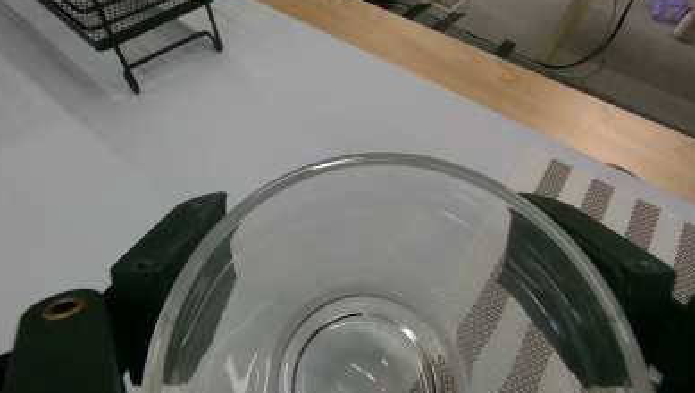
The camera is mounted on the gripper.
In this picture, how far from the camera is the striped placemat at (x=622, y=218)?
about 20 centimeters
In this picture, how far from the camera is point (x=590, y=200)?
about 20 centimeters
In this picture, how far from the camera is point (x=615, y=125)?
about 27 centimeters
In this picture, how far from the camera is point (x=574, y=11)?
about 122 centimeters
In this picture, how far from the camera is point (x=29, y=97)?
about 23 centimeters
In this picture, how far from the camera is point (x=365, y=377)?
about 12 centimeters
